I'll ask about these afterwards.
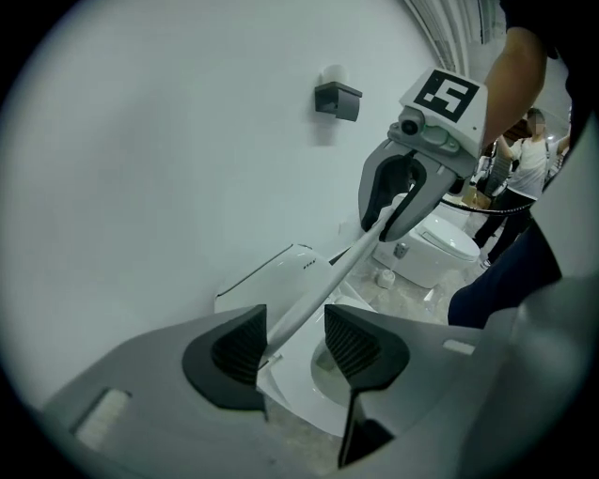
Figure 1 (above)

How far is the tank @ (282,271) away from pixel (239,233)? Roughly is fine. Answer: 28 centimetres.
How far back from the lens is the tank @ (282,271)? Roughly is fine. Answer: 38 centimetres.
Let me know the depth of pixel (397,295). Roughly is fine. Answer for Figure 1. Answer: 88 centimetres.
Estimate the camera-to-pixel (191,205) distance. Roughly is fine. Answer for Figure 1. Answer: 40 centimetres.
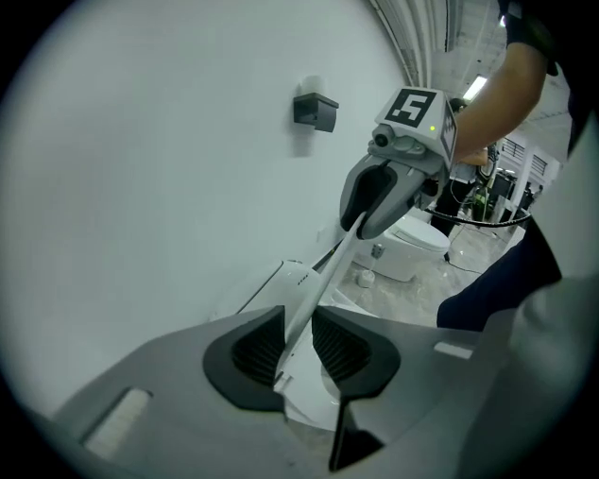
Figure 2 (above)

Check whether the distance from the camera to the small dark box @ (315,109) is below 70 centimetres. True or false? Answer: True.
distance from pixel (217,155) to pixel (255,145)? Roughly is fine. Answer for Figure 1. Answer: 13 centimetres.
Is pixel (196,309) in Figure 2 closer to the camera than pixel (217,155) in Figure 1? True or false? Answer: False.
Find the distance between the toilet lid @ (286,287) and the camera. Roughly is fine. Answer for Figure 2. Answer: 37 centimetres.
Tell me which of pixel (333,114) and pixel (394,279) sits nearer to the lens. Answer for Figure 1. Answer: Pixel (333,114).
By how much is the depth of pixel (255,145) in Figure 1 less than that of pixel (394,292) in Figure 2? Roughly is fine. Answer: 56 centimetres.
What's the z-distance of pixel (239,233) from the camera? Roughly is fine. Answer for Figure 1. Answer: 55 centimetres.
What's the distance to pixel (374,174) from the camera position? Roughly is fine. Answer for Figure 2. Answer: 18 centimetres.
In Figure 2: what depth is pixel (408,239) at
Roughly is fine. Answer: 84 centimetres.
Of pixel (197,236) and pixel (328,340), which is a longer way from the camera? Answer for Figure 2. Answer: Pixel (197,236).
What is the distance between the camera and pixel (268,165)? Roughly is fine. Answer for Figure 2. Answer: 50 centimetres.
